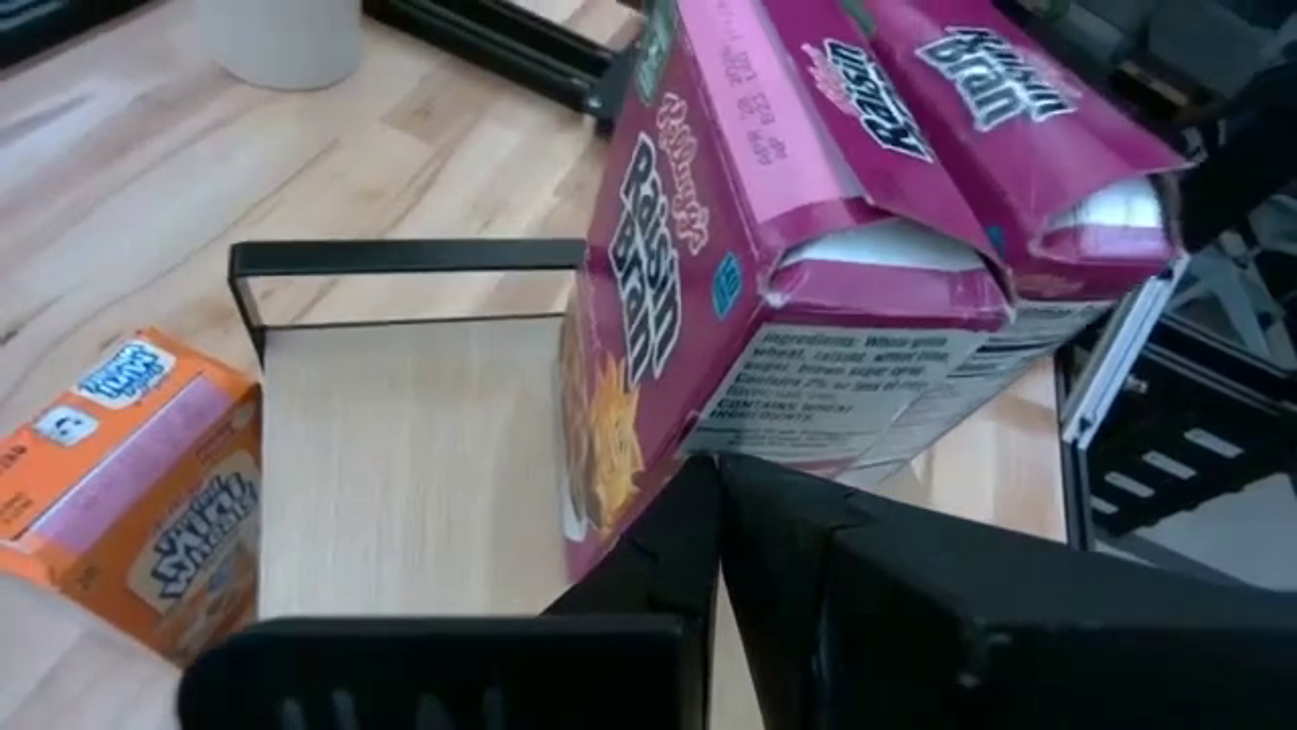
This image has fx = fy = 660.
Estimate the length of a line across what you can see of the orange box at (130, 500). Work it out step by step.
Actual span ≈ 9.2 cm
Endpoints: (130, 337), (130, 635)
Span in the image = 635 − 337 = 298 px
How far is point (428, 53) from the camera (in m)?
0.519
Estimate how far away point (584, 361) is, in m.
0.170
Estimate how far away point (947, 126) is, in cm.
11.4
